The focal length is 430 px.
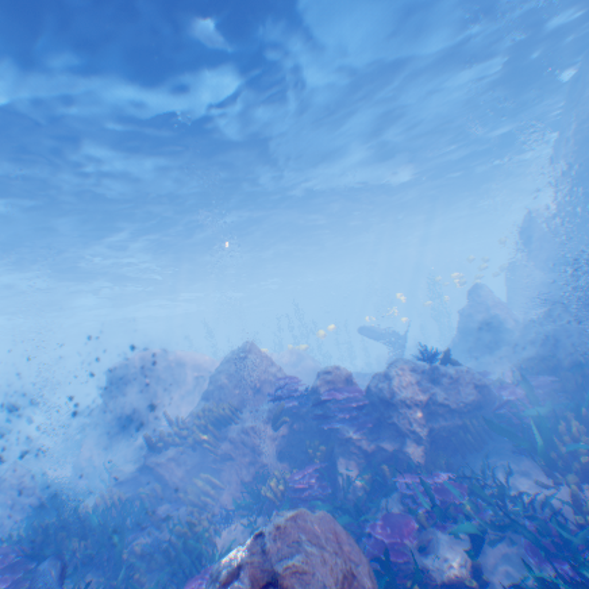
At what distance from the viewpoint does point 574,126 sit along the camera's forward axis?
61.2ft

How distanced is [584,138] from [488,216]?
1184 inches

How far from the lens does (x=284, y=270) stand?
50.8 metres

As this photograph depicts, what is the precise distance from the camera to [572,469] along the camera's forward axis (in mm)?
8102

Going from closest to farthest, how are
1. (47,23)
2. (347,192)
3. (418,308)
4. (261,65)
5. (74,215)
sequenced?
(47,23) → (261,65) → (74,215) → (347,192) → (418,308)

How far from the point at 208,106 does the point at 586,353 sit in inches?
546

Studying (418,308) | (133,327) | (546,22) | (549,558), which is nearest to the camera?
(549,558)

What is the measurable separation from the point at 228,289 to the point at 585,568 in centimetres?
5117

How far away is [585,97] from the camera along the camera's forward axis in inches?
702

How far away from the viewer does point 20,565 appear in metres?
8.64

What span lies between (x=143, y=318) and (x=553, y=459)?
6098cm

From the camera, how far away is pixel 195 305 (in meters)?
62.7

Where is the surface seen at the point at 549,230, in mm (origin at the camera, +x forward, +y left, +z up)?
(22458, -12743, 3238)

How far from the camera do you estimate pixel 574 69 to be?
1862 cm

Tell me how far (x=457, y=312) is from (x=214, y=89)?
15848 millimetres

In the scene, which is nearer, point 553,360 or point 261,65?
point 553,360

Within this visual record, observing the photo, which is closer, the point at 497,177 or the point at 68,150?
the point at 68,150

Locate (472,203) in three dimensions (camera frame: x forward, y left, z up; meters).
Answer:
(38.97, -15.54, 8.05)

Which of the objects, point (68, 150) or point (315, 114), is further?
point (315, 114)

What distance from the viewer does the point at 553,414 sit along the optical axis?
8.45m

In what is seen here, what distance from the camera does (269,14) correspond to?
11228mm

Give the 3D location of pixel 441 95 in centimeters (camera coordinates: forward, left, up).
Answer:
(1792, -591, 812)

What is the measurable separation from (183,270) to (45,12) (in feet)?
96.6
